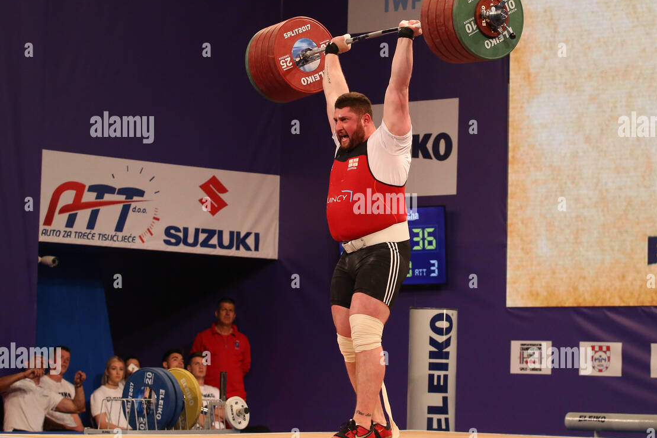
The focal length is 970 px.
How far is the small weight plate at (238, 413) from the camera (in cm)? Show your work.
Opposite edges: (237, 396), (237, 430)
True size ≈ 25.2 cm
Apparent size = 430 − 396 = 34 px
Distance from the camera = focal length × true size / apparent size = 970 × 25.2 / 34 = 718.9 cm
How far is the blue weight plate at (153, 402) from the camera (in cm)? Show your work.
Opposite edges: (150, 367), (150, 430)
True size ≈ 34.1 cm
Apparent size = 430 − 367 = 63 px
Distance from the camera = focal length × true size / apparent size = 970 × 34.1 / 63 = 525.0 cm
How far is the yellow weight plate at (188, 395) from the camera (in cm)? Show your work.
Opposite edges: (182, 368), (189, 429)
True size ≈ 35.2 cm
Apparent size = √((189 − 182)² + (429 − 368)²) = 61 px
Distance from the camera = focal length × true size / apparent size = 970 × 35.2 / 61 = 559.7 cm
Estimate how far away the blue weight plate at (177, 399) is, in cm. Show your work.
Opposite edges: (163, 369), (172, 428)
True size ≈ 32.4 cm
Apparent size = √((172 − 163)² + (428 − 369)²) = 60 px
Distance from the camera = focal length × true size / apparent size = 970 × 32.4 / 60 = 523.8 cm
